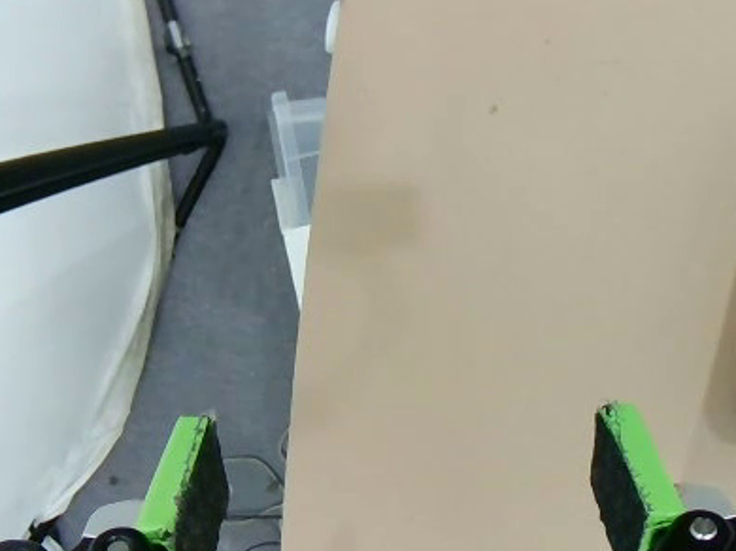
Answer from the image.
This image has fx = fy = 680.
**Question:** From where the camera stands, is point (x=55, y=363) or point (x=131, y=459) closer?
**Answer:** point (x=55, y=363)

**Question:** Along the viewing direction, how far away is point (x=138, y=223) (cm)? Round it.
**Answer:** 110

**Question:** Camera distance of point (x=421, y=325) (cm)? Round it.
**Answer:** 33

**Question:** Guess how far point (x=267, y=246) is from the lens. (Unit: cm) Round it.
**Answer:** 123

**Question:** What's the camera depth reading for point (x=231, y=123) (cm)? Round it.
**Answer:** 118

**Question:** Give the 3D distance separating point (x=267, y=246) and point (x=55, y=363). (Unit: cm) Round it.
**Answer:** 43

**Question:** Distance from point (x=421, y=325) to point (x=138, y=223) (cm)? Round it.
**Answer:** 88

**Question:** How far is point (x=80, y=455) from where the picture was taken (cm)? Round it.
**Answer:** 127

